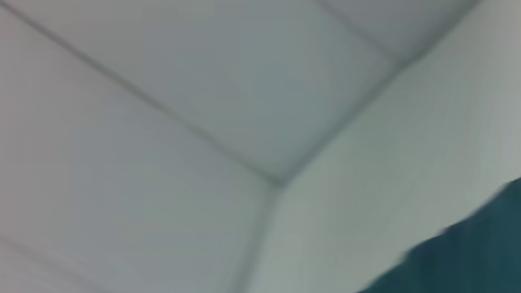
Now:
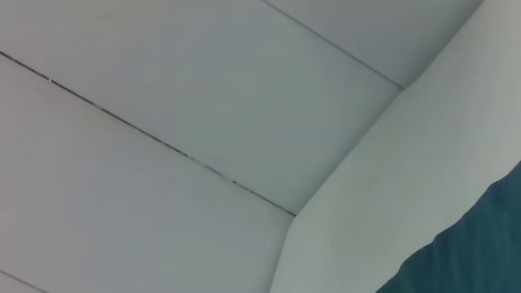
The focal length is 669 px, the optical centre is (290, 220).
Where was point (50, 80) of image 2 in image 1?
[34, 25]
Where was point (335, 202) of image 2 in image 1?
[328, 176]
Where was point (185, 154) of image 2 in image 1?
[173, 114]
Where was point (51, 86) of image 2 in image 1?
[33, 31]
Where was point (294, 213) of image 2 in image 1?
[283, 183]
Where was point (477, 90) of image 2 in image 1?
[493, 74]
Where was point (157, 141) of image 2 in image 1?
[145, 98]
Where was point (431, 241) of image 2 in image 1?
[439, 233]
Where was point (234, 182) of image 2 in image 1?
[222, 146]
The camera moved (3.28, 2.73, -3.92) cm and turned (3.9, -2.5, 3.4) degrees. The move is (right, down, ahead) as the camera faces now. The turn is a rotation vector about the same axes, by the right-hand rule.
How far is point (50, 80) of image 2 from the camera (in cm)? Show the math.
In image 1: (34, 25)
Lens distortion: small
With the camera's turn undone = (34, 25) rotated by (-3.9, 2.5, -3.4) degrees = (61, 90)
Parallax in x = 61 − 50 = 11 px
Pixels from centre = 61 − 290 = -229 px
Depth = (focal length × move right − pixels from centre × move ahead) / parallax = (669 × 3.28 − (-229) × (-3.92)) / 11 = (2194.32 − 897.68) / 11 = 1296.64 / 11 = 117.9 cm
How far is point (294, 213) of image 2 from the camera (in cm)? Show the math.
In image 1: (283, 183)
Lens distortion: small
With the camera's turn undone = (283, 183) rotated by (-3.9, 2.5, -3.4) degrees = (311, 228)
Parallax in x = 311 − 294 = 17 px
Pixels from centre = 311 − 290 = 21 px
Depth = (focal length × move right − pixels from centre × move ahead) / parallax = (669 × 3.28 − 21 × (-3.92)) / 17 = (2194.32 − (-82.32)) / 17 = 2276.64 / 17 = 133.9 cm
